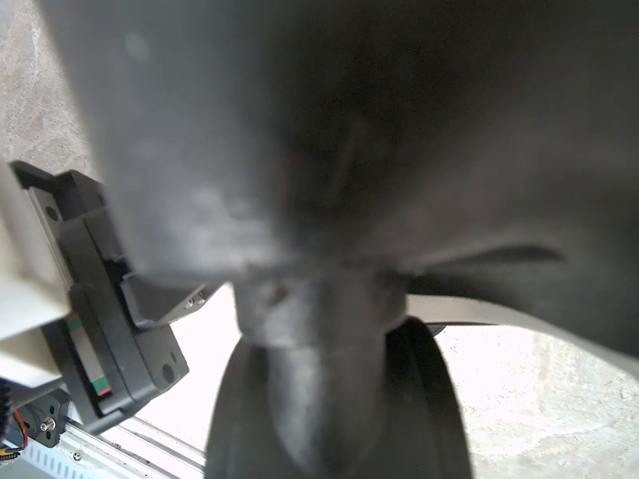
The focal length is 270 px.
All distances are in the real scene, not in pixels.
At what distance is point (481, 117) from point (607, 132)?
14 millimetres

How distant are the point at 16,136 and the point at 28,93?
4.6 centimetres

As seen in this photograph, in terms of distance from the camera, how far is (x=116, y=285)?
4.61 inches

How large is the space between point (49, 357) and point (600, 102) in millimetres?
170

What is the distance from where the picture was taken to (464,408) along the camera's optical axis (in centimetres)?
8.1

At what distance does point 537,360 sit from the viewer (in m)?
0.21

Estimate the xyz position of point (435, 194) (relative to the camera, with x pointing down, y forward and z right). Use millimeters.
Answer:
(-5, 34, 15)

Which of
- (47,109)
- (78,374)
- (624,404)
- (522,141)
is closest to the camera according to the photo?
(522,141)

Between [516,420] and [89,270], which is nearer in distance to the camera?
[89,270]

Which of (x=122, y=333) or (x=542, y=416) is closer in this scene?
(x=122, y=333)

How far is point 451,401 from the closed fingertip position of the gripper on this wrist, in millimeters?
57

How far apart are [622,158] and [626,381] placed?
0.953 ft

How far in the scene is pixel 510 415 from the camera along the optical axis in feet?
0.71

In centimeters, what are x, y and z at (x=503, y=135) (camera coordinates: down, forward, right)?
(-1.1, 3.1, 2.1)

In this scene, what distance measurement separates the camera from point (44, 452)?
331 millimetres

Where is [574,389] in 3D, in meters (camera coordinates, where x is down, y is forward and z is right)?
(0.116, 0.205, 0.211)

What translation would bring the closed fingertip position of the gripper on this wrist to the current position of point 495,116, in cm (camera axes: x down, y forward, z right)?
(-6.9, -6.1, 1.7)

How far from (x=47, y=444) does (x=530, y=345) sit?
0.53 m

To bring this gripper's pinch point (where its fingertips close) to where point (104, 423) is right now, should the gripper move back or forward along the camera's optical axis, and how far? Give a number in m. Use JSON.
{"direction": "forward", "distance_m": 0.019}

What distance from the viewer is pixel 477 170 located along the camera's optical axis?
3.3 cm

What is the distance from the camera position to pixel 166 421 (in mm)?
303

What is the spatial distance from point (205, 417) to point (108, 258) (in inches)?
3.06

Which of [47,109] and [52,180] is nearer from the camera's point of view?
[52,180]

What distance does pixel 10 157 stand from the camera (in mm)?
316

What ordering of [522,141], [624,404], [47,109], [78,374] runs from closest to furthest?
[522,141] → [78,374] → [624,404] → [47,109]

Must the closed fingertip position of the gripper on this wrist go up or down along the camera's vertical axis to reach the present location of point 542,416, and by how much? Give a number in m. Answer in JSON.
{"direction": "down", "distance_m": 0.085}

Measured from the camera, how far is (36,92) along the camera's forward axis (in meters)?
0.30
